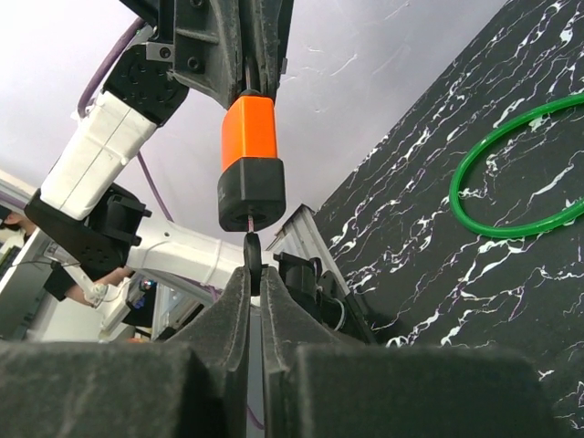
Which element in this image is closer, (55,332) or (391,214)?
(391,214)

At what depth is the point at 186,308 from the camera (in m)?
1.047

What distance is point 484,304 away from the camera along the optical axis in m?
0.463

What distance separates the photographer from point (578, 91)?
0.519m

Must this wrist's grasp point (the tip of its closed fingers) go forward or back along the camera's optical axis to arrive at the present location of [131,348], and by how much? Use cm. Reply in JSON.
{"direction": "back", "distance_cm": 11.6}

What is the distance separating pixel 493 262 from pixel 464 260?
3.7cm

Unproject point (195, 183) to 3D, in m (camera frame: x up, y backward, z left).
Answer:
(0.072, -0.803, 0.199)

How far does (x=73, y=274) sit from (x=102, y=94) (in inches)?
50.03

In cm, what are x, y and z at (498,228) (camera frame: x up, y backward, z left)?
(-1.2, -49.6, -24.9)

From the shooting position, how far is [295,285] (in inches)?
21.05

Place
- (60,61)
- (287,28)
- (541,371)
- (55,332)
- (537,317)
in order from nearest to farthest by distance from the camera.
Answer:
(287,28) < (541,371) < (537,317) < (60,61) < (55,332)

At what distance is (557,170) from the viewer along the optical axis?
0.484 metres

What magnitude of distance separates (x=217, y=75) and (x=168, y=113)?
175mm

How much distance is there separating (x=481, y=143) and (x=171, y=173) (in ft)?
1.800

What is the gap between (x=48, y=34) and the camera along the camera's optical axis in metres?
0.603

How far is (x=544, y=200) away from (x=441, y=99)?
0.305 metres

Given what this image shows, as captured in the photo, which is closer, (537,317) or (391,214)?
(537,317)

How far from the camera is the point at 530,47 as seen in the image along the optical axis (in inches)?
24.36

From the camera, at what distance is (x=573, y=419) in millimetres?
353

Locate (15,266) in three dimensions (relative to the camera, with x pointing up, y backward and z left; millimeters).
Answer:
(-107, -830, 615)

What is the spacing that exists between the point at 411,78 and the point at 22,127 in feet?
2.384

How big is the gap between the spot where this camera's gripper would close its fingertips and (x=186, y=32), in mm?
127

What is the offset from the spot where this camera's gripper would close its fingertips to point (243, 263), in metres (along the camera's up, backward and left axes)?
(-0.040, -0.375, 0.046)

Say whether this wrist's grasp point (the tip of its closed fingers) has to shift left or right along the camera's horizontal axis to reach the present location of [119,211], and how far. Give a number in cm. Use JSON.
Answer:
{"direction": "left", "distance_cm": 19.3}

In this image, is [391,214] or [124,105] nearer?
[124,105]

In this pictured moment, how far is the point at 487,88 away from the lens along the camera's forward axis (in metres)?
0.641

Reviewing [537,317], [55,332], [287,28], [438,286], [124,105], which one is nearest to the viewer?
[287,28]
